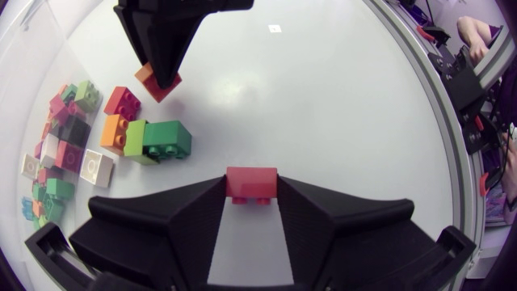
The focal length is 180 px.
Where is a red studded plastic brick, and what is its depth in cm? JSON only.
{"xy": [251, 185], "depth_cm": 10.4}
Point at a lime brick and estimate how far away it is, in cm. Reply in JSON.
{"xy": [136, 139], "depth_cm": 12.8}
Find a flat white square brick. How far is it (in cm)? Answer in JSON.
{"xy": [99, 165], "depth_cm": 12.9}
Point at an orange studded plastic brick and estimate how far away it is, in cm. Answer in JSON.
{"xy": [157, 82], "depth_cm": 13.1}
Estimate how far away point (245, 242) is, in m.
0.125
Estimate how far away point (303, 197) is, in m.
0.062
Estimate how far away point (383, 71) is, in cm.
18.7
